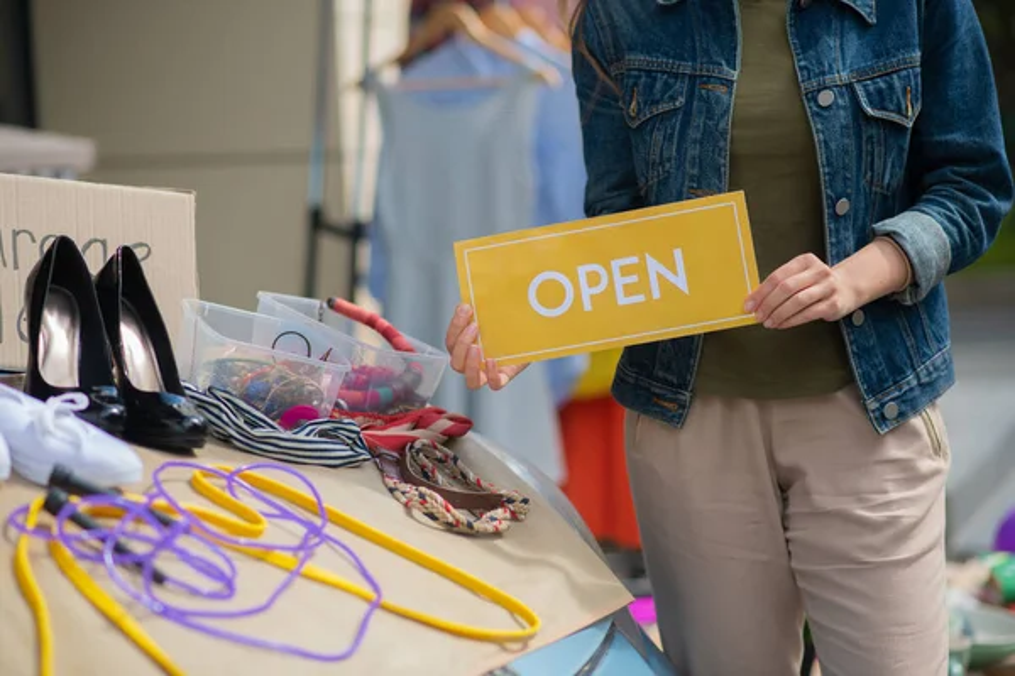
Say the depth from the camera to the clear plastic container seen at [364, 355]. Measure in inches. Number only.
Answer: 74.6
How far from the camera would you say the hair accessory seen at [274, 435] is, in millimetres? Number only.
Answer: 1682
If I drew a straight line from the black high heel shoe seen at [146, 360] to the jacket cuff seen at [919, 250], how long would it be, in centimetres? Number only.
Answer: 78.8
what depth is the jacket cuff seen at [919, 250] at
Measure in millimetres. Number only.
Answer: 1703
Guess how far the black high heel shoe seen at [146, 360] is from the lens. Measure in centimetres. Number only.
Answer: 179.1
